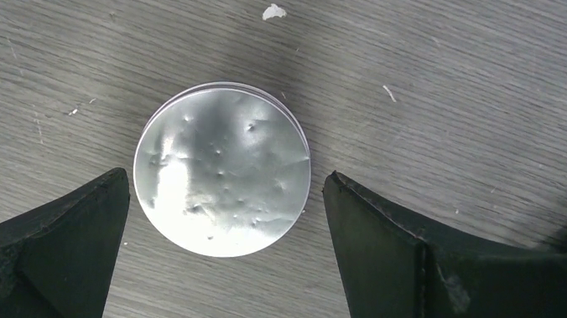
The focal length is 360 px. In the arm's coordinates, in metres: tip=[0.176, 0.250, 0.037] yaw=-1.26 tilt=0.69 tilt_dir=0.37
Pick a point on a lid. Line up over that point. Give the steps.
Lid: pixel (217, 141)
Going straight down, the gripper lands at: (228, 168)
Offset right in the picture: about -0.005 m
Offset up in the picture: about 0.013 m
Picture right, in the arm's axes = (cos(yaw), sin(yaw)) = (cos(-1.26), sin(-1.26)) = (0.306, -0.952)
Picture up, in the arm's axes = (-sin(yaw), cos(yaw)) = (0.952, 0.306)
Move = offset right * picture right + offset up * picture up = -0.005 * (0.306, -0.952) + 0.013 * (0.952, 0.306) = (0.011, 0.009) m
Goal = tip + move = (0.176, 0.250) + (0.011, 0.009) = (0.187, 0.259) m
Length of the move = sqrt(0.011^2 + 0.009^2) = 0.014 m
Lined up already (within 0.02 m)? 0.014 < 0.02, so yes
